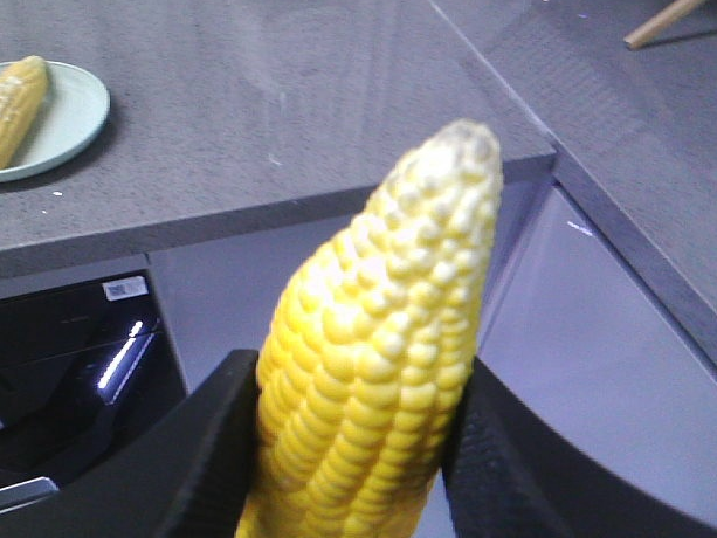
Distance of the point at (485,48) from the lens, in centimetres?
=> The estimated depth of the point at (485,48) from the camera is 77 cm.
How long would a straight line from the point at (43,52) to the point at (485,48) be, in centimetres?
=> Going straight from the point at (43,52) to the point at (485,48) covers 56 cm.
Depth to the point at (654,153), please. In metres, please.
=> The depth of the point at (654,153) is 0.64 m.
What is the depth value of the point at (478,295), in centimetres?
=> The range from the camera to the point at (478,295) is 10 cm.
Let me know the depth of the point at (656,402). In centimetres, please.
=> In this image, the depth of the point at (656,402) is roughly 61 cm.
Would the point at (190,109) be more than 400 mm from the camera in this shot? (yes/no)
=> yes
